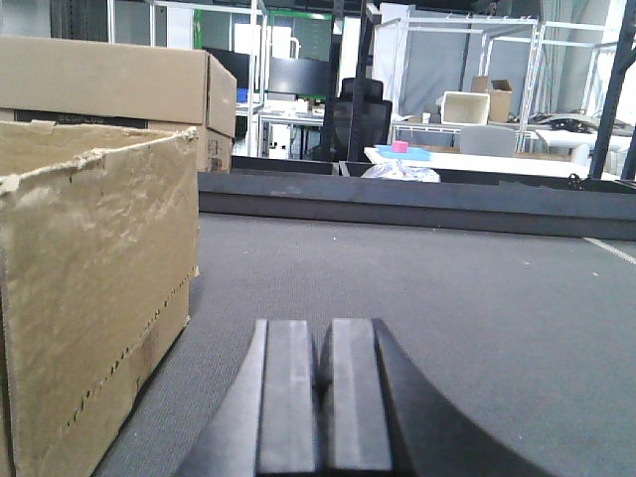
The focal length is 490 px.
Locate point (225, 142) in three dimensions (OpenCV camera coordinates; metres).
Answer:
(-0.210, -0.181, 1.124)

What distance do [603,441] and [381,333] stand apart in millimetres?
356

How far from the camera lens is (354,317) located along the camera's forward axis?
548 millimetres

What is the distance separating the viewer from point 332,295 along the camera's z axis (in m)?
0.60

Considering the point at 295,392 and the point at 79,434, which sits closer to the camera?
the point at 295,392

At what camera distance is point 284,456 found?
2.95 inches

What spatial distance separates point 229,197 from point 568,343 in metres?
0.63

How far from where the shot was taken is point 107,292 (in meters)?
0.29

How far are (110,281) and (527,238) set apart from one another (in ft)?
2.62

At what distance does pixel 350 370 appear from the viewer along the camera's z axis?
0.10 m

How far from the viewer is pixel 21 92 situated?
91.8cm

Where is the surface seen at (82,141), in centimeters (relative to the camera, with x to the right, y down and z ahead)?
(-22.9, -7.9, 48.4)

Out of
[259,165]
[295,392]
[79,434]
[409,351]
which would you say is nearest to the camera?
[295,392]

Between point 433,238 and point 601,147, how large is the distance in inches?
54.04

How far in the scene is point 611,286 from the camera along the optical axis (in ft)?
2.25

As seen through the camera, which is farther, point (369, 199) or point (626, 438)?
point (369, 199)

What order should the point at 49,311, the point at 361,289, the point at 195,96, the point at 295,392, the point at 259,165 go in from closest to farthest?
the point at 295,392 < the point at 49,311 < the point at 361,289 < the point at 195,96 < the point at 259,165

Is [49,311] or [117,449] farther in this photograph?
[117,449]

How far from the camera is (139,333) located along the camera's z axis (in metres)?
0.36

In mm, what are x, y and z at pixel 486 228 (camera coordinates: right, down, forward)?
(330, 13, 958)

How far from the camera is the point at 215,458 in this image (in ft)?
0.24

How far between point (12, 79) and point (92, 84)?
14.7 centimetres

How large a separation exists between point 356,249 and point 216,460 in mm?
711
